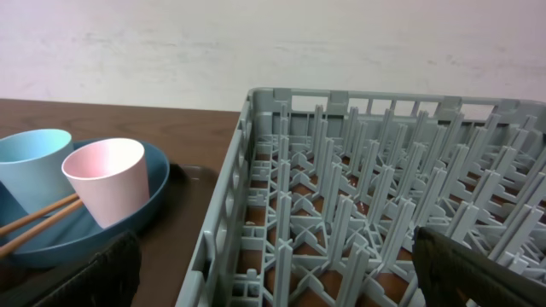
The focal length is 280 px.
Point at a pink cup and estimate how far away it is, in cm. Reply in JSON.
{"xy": [105, 166], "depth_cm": 31.0}
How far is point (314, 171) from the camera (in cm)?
41.5
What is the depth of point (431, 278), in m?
0.078
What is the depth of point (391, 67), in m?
0.538
